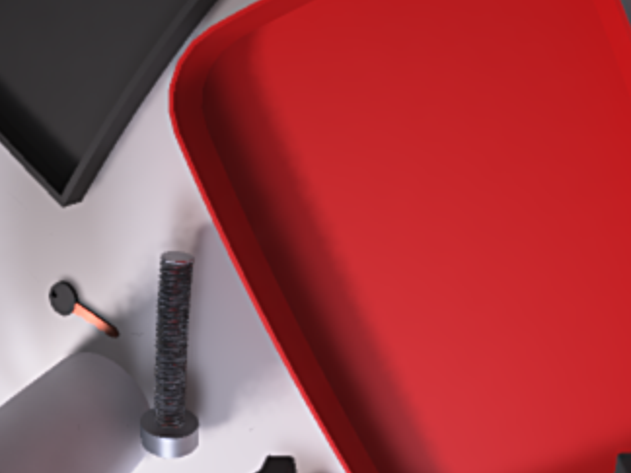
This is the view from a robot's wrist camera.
does the tray at [466, 220] exceed 19cm in distance from the camera
Answer:
yep
How far are the mug at [43, 466] and the key at [71, 304] from each other, in centimeters?
Answer:
9.7
Is the mug at [43, 466] nearer to the camera than the bolt at [168, 413], or the other way round?
Answer:
mug
Estimate the distance from the camera to the key at [71, 304]. (Unit: centimeters)
Answer:
30.3
dist the bolt at [168, 413] to the tray at [466, 220], in centimeters?
Answer:
16.7
Compare the depth of the spot at [90, 236] and the spot at [482, 254]; which is closer to the camera?
Answer:
spot at [482, 254]
